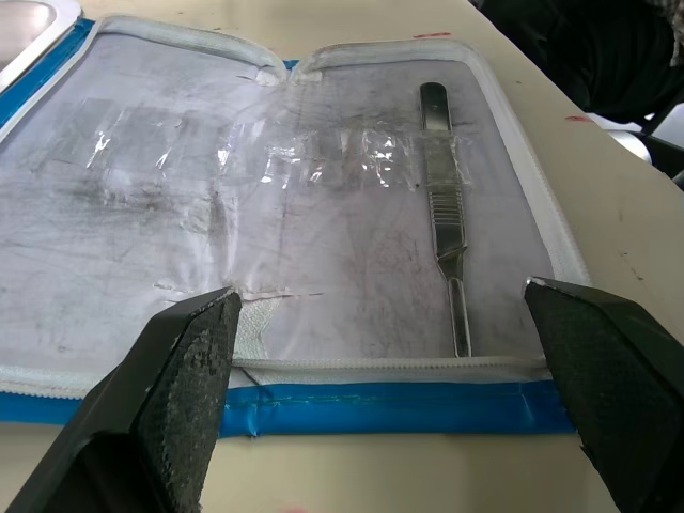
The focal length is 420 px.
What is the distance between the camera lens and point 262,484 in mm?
82

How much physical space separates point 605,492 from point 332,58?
0.553 ft

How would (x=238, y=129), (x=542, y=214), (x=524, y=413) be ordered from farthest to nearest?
(x=238, y=129)
(x=542, y=214)
(x=524, y=413)

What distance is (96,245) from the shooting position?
109 millimetres

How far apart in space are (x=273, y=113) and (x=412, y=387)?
110mm

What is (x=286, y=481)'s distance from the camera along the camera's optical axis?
82 millimetres

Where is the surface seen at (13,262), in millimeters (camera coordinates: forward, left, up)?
(102, 82, -2)

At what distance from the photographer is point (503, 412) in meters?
0.085

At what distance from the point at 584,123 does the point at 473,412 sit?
0.130 m

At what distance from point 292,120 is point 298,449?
110mm

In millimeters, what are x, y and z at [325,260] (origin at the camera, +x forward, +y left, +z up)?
(111, 5, -2)

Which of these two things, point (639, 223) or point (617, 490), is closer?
point (617, 490)

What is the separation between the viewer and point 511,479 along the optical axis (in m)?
0.079

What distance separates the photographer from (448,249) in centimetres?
11.1

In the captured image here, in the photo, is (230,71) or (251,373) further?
(230,71)

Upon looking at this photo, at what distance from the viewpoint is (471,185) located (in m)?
0.126

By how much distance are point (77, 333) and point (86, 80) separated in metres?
0.113

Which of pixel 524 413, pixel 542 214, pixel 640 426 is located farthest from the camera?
pixel 542 214

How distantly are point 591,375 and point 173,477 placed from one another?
0.232ft

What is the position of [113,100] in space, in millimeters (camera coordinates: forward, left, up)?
(150, 83, 55)

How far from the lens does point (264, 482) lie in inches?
3.22

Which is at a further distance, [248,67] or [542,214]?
[248,67]

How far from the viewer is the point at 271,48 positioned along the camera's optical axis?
207 millimetres
